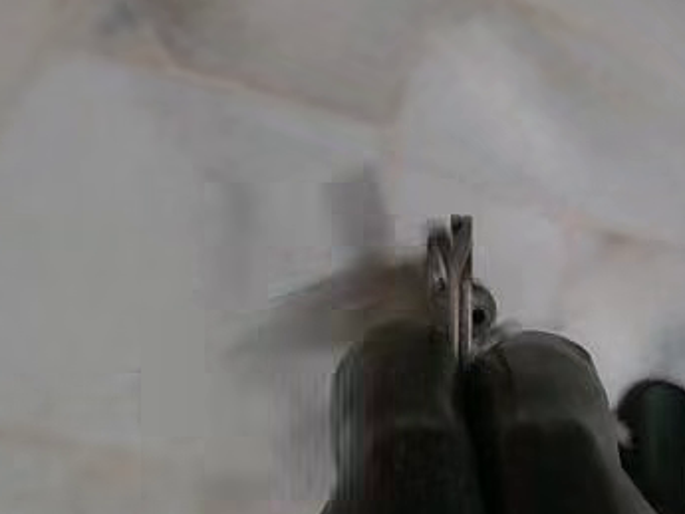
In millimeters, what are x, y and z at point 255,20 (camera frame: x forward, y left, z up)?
(638, 65, 178)

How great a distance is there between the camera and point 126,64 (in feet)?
2.08

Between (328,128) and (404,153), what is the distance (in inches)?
2.39

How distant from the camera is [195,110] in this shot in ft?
2.07

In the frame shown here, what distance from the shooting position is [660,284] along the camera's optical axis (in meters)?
0.63

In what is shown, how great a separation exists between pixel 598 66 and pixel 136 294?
401 mm

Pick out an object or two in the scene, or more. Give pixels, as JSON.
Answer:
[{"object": "keys", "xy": [453, 274]}]

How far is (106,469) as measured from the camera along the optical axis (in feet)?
1.97

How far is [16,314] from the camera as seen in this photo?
61.3 centimetres

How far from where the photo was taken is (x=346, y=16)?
25.20 inches

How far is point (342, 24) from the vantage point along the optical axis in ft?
2.10

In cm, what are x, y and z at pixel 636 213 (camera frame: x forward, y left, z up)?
(63.3, -23.4, 3.5)

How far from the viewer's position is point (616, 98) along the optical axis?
2.107 ft

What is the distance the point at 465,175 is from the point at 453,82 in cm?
7.3

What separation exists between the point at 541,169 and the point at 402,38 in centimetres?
14.8
